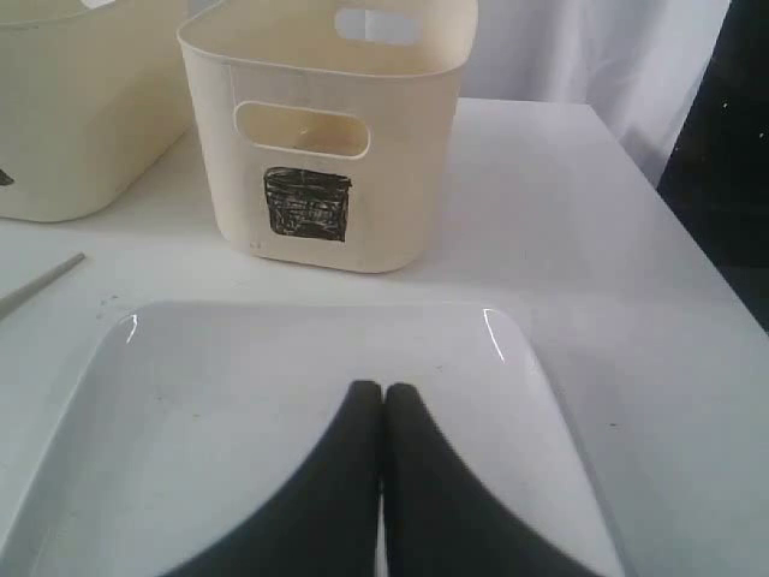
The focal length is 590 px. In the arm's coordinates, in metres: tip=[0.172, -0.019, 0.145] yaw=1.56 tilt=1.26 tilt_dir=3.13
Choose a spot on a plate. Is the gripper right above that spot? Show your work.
Plate: at (242, 410)
Where the gripper would land: below the picture
Offset right in the picture: about -0.073 m
Offset up in the picture: about 0.132 m
Picture right, in the arm's axes = (cos(yaw), sin(yaw)) = (cos(1.56), sin(1.56)) = (0.011, 1.000)
Picture up, in the arm's axes = (-sin(yaw), cos(yaw)) = (-1.000, 0.011)
Move = offset right * picture right + offset up * picture up = -0.073 * (0.011, 1.000) + 0.132 * (-1.000, 0.011) = (-0.133, -0.072) m
Target = tip + move = (0.172, -0.019) + (-0.133, -0.072) = (0.039, -0.091) m
Length of the move = sqrt((-0.133)^2 + (-0.072)^2) = 0.151 m
Lined up (within 0.02 m)? 0.151 >= 0.02, so no
